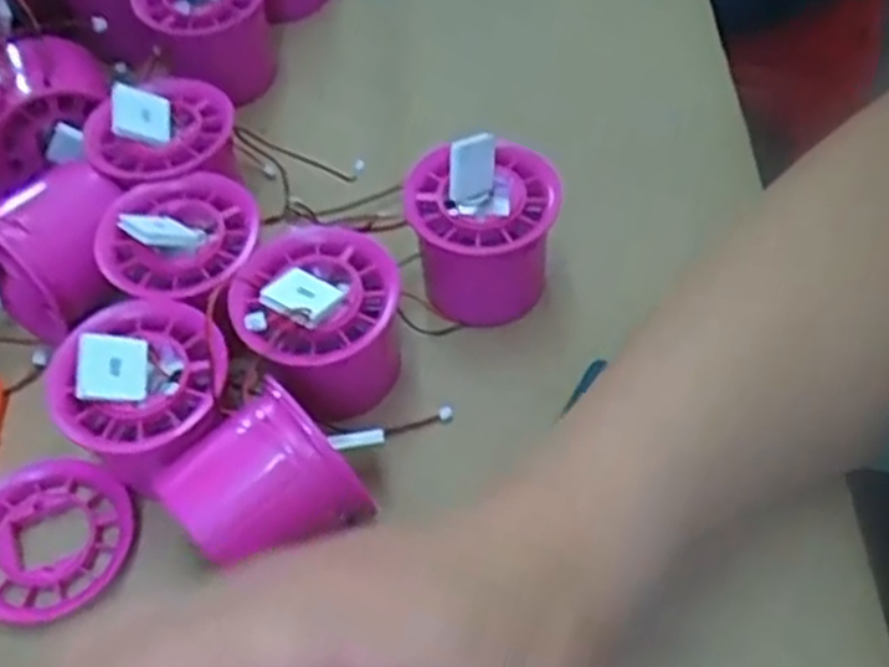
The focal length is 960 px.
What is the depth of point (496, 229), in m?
0.331
